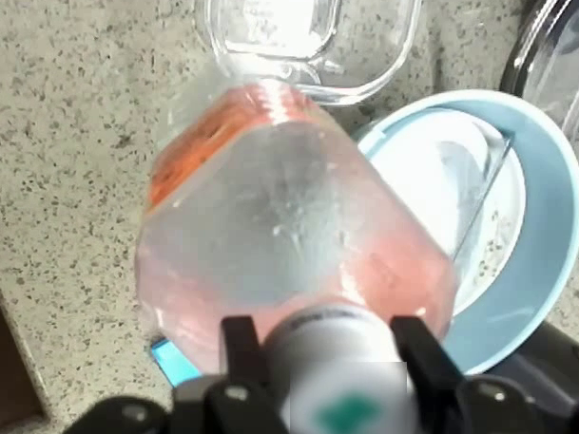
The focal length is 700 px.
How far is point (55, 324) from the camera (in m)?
0.53
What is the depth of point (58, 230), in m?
0.50
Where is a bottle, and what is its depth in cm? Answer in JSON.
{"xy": [279, 235], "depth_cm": 18.0}
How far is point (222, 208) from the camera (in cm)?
18.9
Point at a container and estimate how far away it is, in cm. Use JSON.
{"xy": [305, 16], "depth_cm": 48.8}
